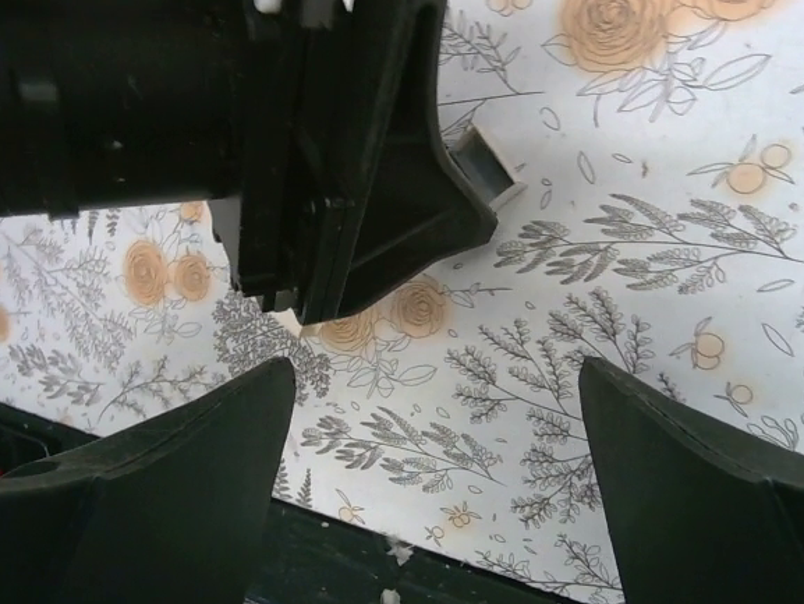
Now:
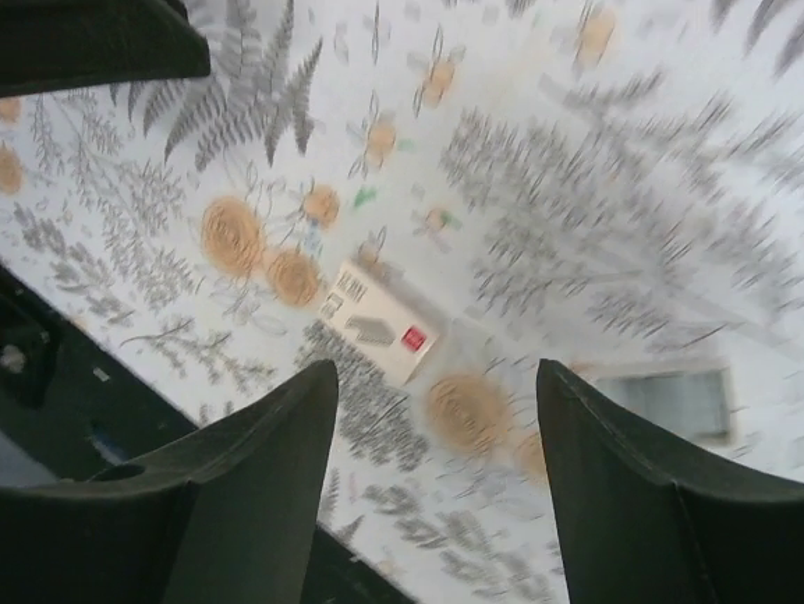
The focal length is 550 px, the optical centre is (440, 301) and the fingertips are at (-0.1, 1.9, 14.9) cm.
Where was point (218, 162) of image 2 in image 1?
[122, 221]
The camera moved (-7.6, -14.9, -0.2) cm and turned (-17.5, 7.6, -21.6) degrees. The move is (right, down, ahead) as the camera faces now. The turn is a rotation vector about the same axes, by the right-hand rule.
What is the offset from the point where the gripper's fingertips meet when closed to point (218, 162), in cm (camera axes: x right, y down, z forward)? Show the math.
In image 1: (122, 221)
Lens distortion: small
With the camera's turn undone = (122, 221) rotated by (17.5, -7.6, 21.6) degrees = (63, -141)
Disparity in y = -141 - 162 = -303 px
Pixels from centre = -141 - 301 = -442 px
Depth = (focal length * move down - pixels from centre * move ahead) / disparity = (550 * (-14.9) - (-442) * (-0.2)) / (-303) = (-8195 - 88.4) / (-303) = -8283.4 / (-303) = 27.3 cm
Right of the camera: about -11.2 cm
Down from the camera: about -7.0 cm
From the fingertips = (right, down, depth) - fingertips = (-11.2, -7.0, 27.3) - (-0.1, 1.9, 14.9) = (-11.1, -8.9, 12.4) cm
If I closed now, would that point be between the fingertips? no
